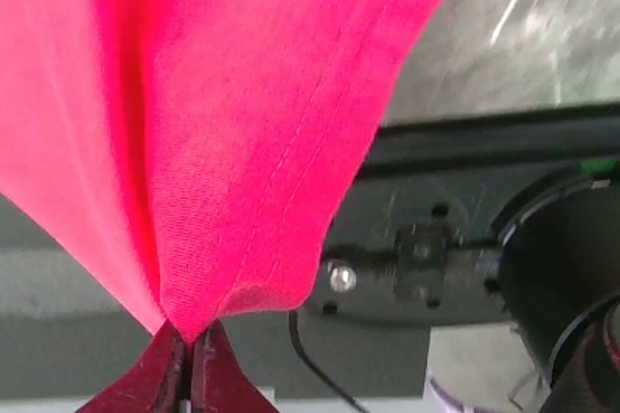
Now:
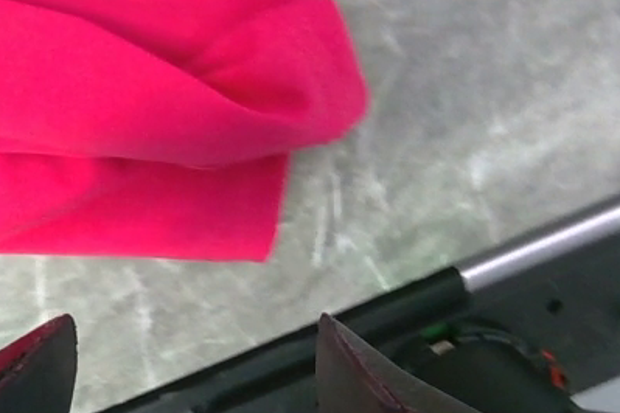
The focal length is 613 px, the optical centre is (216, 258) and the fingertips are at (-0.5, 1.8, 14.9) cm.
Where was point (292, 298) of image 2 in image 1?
[450, 77]
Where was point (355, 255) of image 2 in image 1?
[540, 45]
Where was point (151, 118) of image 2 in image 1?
out of view
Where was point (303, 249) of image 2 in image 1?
[485, 16]
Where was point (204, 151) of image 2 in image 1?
out of view
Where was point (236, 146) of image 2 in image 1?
out of view
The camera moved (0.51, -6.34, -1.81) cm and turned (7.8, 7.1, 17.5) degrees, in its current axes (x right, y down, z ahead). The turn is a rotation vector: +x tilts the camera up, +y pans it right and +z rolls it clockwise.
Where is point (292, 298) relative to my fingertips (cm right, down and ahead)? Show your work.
Match in image 1: (450, 77)
Lens distortion: small
Without the rotation = (450, 77) rotated by (-7.8, -7.1, -17.5) degrees = (313, 122)
Parallax in y = 122 − 298 = -176 px
Pixels from centre = 122 − 258 = -136 px
Depth = (focal length × move down − pixels from centre × move ahead) / parallax = (613 × (-6.34) − (-136) × (-1.81)) / (-176) = (-3886.42 − 246.16) / (-176) = -4132.58 / (-176) = 23.5 cm
Right of the camera = (x − centre x) × depth / focal length = (292 − 216) × 23.5 / 613 = 2.9 cm
Down from the camera = (y − centre y) × depth / focal length = (298 − 258) × 23.5 / 613 = 1.5 cm
From the fingertips = (right, down, depth) − fingertips = (2.9, 1.5, 23.5) − (-0.5, 1.8, 14.9) = (3.4, -0.3, 8.6) cm
Between the fingers? no
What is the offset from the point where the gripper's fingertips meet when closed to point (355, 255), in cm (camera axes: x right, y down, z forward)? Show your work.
Match in image 1: (540, 45)
Lens distortion: small
Without the rotation = (540, 45) rotated by (-7.8, -7.1, -17.5) degrees = (379, 74)
Parallax in y = 74 − 255 = -181 px
Pixels from centre = 74 − 258 = -184 px
Depth = (focal length × move down − pixels from centre × move ahead) / parallax = (613 × (-6.34) − (-184) × (-1.81)) / (-181) = (-3886.42 − 333.04) / (-181) = -4219.46 / (-181) = 23.3 cm
Right of the camera = (x − centre x) × depth / focal length = (355 − 216) × 23.3 / 613 = 5.3 cm
Down from the camera = (y − centre y) × depth / focal length = (255 − 258) × 23.3 / 613 = -0.1 cm
From the fingertips = (right, down, depth) − fingertips = (5.3, -0.1, 23.3) − (-0.5, 1.8, 14.9) = (5.8, -1.9, 8.4) cm
Between the fingers? no
